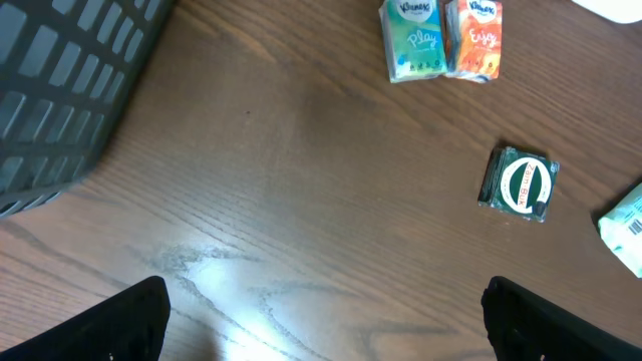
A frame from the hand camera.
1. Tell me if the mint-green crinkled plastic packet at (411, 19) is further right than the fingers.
Yes.
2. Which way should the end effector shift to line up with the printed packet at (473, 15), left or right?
Right, that's it.
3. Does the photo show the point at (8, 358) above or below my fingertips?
In the photo, the point at (8, 358) is below the fingertips.
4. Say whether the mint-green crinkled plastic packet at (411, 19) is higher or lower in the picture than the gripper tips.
The mint-green crinkled plastic packet at (411, 19) is higher in the picture.
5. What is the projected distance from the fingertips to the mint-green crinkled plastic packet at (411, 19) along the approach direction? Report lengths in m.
About 0.264 meters.
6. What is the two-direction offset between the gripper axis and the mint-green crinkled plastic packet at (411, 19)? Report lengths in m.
You'd move 0.082 meters right and 0.075 meters up.
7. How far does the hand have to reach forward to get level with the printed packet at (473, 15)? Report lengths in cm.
About 26.9 centimeters, forward only.
